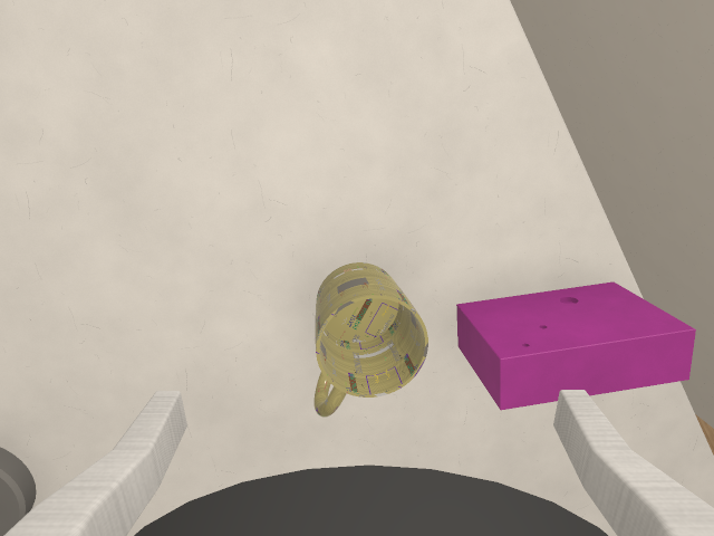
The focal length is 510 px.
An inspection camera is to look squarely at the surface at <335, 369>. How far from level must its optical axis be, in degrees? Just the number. 2
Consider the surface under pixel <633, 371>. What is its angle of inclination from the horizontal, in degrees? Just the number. 0
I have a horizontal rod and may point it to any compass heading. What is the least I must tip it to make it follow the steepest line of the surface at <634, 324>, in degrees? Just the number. 90
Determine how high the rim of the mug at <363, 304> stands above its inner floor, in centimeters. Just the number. 6.8
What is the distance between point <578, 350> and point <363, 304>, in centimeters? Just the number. 14.9
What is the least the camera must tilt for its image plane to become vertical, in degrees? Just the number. 70
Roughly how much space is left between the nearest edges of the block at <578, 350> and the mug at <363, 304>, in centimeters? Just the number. 4.2
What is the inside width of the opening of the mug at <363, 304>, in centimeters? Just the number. 6.6
